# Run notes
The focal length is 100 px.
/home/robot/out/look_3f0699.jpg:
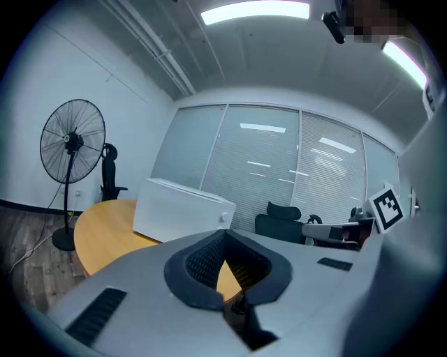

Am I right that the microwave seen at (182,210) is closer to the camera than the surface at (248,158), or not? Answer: Yes.
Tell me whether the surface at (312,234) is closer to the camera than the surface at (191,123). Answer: Yes.
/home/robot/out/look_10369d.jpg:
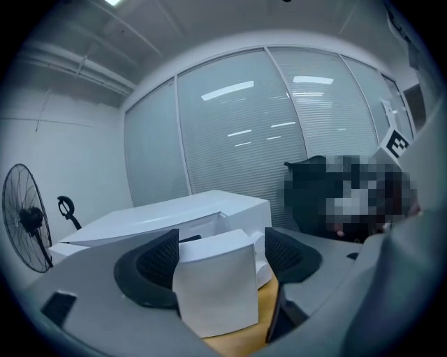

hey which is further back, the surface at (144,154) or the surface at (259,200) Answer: The surface at (144,154).
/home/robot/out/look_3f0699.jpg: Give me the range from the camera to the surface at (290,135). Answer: 1143 mm.
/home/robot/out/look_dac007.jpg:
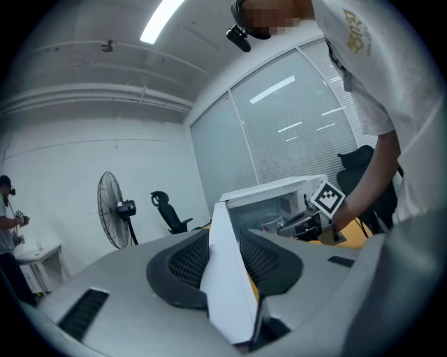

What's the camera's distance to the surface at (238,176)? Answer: 1378 mm.
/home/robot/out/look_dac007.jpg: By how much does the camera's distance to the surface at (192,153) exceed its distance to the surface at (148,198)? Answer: 561 mm.
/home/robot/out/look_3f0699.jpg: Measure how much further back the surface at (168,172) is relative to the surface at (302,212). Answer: 601 mm.
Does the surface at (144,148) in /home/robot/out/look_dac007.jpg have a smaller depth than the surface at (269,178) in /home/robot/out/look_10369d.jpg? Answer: No.
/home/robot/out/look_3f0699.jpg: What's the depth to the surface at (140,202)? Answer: 364 mm.
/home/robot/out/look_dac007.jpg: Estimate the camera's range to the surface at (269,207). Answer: 564 mm.
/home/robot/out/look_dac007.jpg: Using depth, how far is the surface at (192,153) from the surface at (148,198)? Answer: 1123 mm.
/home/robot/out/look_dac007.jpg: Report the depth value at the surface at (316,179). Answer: 321 mm.
